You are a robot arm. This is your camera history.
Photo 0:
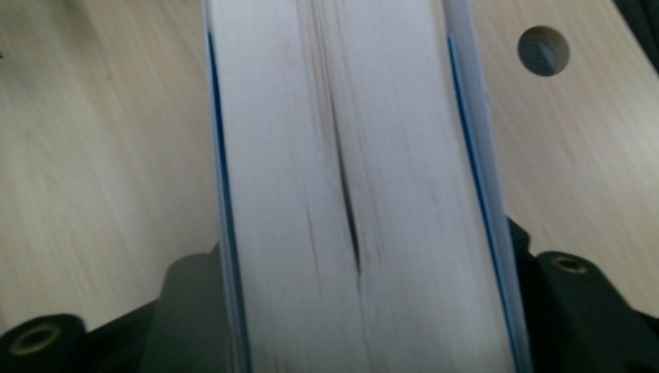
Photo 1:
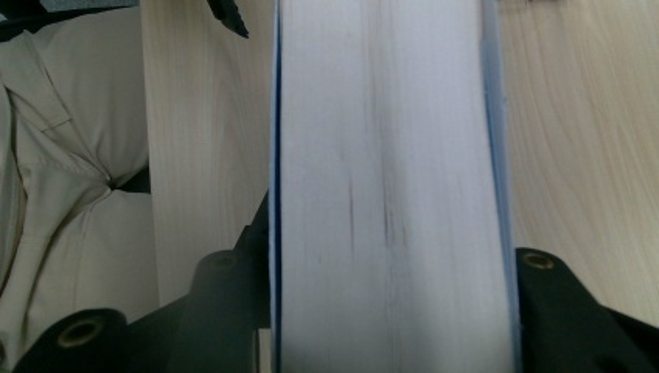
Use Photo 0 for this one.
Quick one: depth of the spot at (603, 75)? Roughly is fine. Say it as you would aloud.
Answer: twelve inches
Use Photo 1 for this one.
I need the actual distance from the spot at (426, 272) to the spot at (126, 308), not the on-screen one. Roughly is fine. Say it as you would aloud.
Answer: fourteen inches
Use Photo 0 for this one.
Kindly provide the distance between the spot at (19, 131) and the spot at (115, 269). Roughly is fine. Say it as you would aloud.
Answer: six inches
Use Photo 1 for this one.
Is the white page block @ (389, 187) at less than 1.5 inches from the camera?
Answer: no
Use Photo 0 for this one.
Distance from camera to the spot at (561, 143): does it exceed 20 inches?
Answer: no
